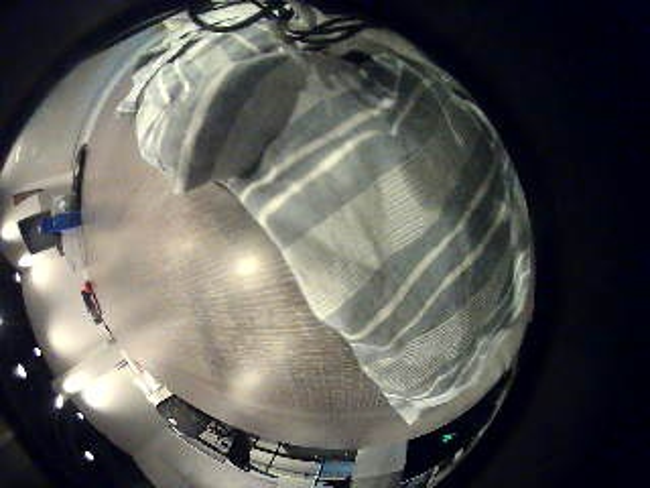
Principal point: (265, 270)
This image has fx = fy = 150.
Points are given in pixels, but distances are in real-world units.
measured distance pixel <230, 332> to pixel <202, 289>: 0.030 metres.
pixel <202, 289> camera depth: 0.084 metres.
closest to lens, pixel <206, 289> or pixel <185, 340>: Pixel <206, 289>.
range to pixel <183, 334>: 0.112 metres.
